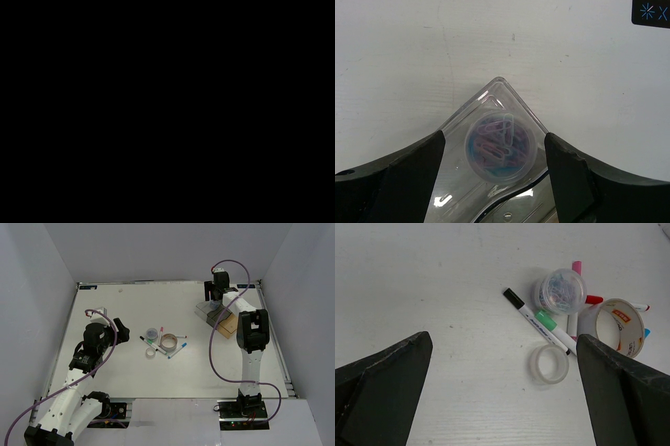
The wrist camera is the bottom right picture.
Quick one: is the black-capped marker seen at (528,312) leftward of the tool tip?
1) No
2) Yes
1) No
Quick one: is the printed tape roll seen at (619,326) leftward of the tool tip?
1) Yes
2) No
2) No
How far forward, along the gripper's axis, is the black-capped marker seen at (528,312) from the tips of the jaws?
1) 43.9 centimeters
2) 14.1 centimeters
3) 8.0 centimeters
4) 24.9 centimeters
2) 14.1 centimeters
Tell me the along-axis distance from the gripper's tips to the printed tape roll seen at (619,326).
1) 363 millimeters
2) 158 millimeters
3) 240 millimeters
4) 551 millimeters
2) 158 millimeters
